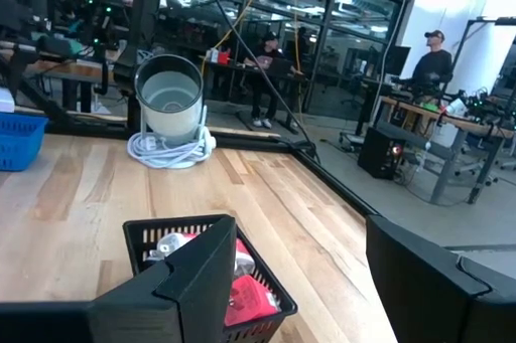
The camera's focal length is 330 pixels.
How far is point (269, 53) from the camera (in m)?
3.892
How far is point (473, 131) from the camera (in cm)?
280.4
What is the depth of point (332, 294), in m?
0.370
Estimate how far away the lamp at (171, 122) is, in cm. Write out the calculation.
Actual span: about 19.9 cm
Endpoints: (171, 55), (171, 167)
Span in the image = 167 - 55 = 112 px
Depth = focal length * actual span / span in the image = 330 * 19.9 / 112 = 58.6 cm
